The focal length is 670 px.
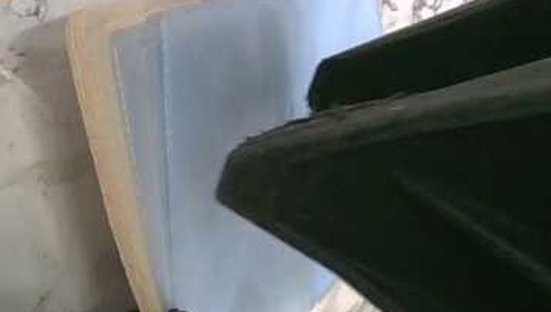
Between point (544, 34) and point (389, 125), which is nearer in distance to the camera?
point (389, 125)

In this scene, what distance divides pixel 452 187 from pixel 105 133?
0.208ft

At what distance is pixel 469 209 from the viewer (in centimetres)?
10.8

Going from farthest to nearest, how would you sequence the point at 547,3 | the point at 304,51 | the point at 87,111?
the point at 304,51 > the point at 547,3 > the point at 87,111

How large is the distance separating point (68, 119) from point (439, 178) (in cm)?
7.2

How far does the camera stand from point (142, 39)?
0.14m

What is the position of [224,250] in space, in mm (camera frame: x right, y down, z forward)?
(-13, 24, 168)

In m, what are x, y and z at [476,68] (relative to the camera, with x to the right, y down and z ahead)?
(0.045, -0.019, 0.161)

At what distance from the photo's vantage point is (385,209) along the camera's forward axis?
117 millimetres

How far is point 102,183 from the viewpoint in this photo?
0.13 metres

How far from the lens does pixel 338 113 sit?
4.92 inches

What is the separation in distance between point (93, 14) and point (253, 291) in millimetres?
88

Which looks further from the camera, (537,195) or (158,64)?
(158,64)

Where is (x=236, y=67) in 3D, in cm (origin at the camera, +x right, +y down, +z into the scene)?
(-1.0, -2.1, 16.8)

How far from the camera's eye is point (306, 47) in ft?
0.65

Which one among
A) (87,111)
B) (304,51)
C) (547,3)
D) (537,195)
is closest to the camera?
(537,195)

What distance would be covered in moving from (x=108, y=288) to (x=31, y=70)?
50mm

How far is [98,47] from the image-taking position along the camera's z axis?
0.13 m

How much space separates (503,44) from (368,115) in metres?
0.06

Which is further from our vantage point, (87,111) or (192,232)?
(192,232)

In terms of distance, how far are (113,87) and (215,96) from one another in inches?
1.38

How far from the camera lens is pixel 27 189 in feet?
0.40

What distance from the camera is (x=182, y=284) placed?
15.3cm
